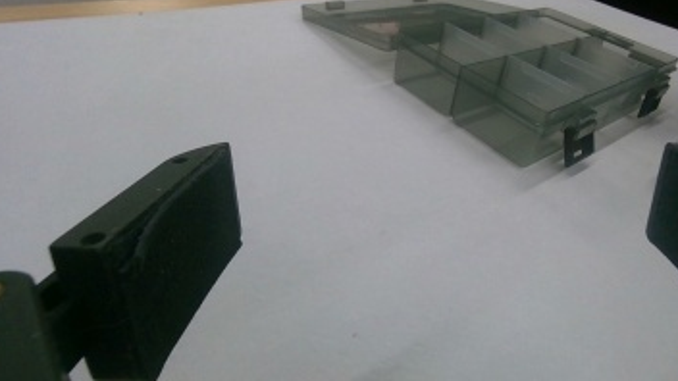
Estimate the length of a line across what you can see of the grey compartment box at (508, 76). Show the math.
Real span ≈ 29.1 cm
Edge pixels: (322, 4), (619, 119)
Span in the image = √((619 - 322)² + (119 - 4)²) = 318 px
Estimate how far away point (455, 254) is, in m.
0.191
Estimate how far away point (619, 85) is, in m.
0.273
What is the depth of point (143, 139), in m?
0.225
